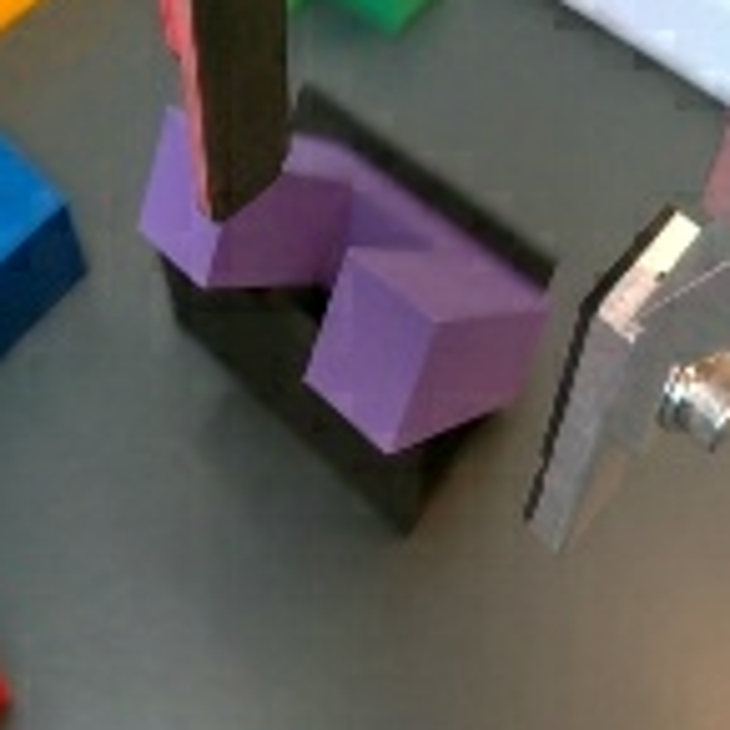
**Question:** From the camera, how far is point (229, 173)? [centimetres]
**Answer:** 17.2

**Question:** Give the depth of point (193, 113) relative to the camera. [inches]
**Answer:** 6.4

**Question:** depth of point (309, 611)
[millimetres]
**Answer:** 264

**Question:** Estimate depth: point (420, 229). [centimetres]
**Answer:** 27.8

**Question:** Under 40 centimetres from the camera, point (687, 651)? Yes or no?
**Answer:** yes

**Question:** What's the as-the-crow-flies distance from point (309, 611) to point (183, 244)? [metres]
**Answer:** 0.100

